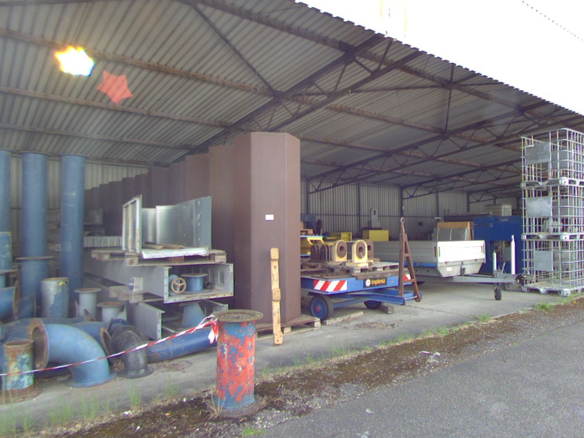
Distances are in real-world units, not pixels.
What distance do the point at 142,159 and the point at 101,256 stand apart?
1089cm

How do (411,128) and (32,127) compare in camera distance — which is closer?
(32,127)

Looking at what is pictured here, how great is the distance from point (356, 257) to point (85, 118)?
9.91 meters

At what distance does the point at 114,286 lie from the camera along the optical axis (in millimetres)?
6182

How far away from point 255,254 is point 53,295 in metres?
2.62

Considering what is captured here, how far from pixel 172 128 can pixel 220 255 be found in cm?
985

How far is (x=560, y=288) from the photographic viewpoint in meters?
9.06

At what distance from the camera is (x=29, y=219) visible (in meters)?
6.47

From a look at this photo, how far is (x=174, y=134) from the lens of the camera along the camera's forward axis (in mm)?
15024

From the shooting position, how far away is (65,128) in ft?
45.4

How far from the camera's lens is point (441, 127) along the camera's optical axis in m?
16.1

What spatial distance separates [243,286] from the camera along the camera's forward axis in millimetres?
6079

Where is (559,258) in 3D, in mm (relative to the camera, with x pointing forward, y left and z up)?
(10859, -6773, -967)

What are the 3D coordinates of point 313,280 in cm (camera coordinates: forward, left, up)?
(664, -33, -90)

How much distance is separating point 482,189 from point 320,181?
15.1 metres

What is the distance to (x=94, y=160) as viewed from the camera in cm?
1709

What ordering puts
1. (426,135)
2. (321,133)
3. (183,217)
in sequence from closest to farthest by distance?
1. (183,217)
2. (321,133)
3. (426,135)

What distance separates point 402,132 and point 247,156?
38.7 feet

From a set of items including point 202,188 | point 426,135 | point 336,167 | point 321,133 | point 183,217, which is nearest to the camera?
point 183,217

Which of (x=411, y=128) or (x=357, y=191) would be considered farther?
(x=357, y=191)

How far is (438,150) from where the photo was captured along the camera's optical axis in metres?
19.6

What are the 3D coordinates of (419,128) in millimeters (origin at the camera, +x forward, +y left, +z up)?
(16186, -4749, 3246)

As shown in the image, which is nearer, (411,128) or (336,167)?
(411,128)
